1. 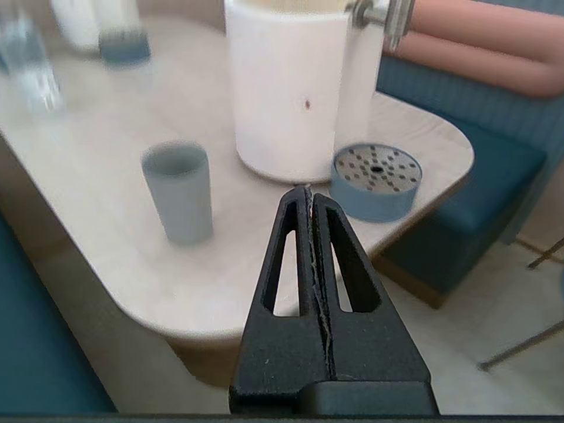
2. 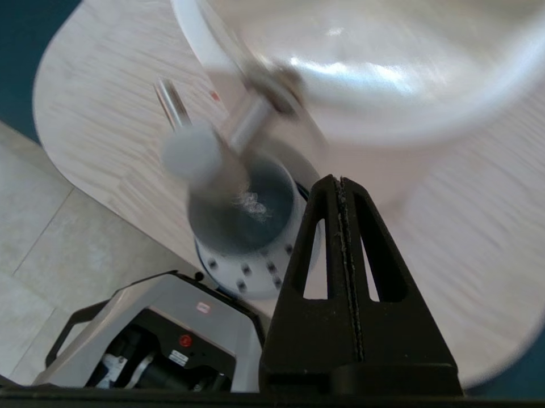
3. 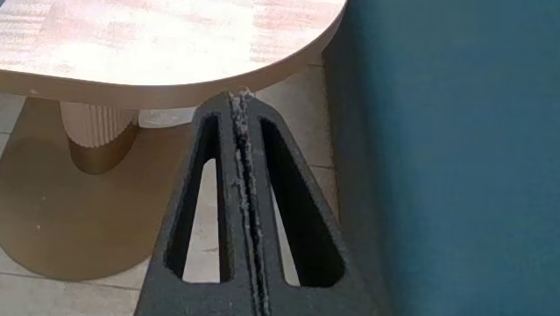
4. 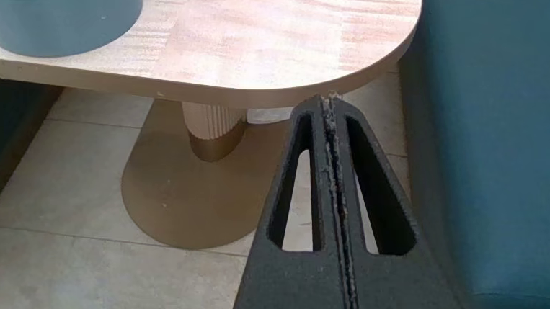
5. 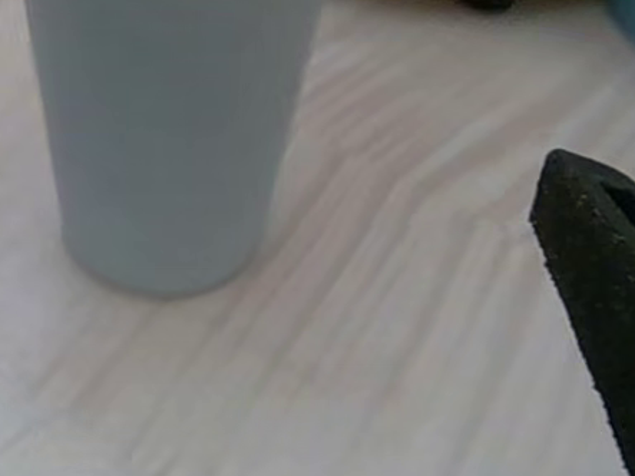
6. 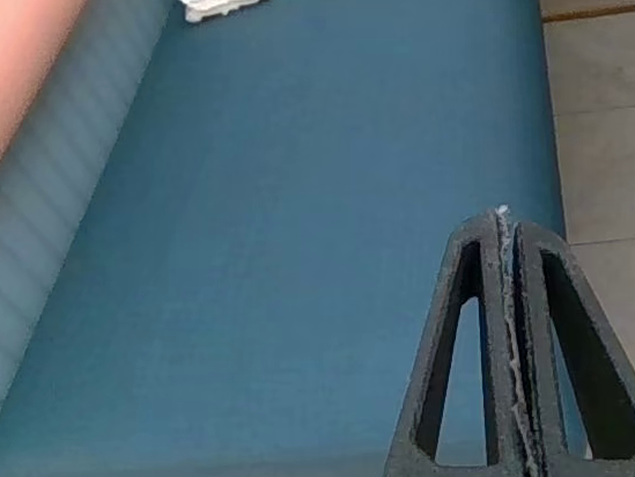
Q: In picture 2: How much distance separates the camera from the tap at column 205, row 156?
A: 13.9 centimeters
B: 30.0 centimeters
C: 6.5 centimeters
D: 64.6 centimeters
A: A
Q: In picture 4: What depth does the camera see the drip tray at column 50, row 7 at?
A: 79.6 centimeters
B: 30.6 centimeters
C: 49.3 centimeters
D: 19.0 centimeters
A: B
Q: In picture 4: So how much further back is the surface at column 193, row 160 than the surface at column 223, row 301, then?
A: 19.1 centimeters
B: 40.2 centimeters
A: A
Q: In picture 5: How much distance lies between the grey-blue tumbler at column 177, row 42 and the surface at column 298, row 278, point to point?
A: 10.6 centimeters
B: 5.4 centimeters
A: A
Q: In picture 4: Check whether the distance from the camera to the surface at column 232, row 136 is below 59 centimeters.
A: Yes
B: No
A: B
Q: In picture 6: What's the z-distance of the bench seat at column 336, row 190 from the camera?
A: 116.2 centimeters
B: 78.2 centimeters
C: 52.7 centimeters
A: B
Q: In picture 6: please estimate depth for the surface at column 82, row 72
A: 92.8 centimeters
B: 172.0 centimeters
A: A
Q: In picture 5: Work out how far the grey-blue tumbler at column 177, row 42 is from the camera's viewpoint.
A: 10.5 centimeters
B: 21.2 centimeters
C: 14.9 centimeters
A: B
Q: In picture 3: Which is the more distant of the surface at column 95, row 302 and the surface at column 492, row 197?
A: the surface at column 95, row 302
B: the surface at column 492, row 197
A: A
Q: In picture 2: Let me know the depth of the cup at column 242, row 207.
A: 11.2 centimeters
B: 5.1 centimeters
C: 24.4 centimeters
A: C
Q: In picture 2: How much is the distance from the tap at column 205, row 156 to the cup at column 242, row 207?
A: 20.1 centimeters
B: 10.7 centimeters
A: B
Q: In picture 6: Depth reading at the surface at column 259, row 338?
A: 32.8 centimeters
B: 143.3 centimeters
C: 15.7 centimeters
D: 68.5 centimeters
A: D
